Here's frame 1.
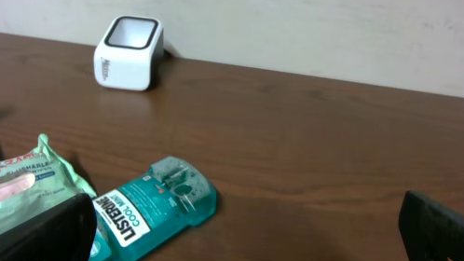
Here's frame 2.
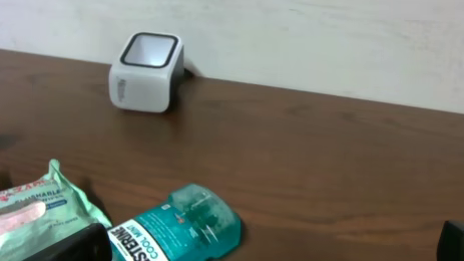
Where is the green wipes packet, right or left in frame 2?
left
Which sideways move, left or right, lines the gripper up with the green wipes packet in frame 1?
left
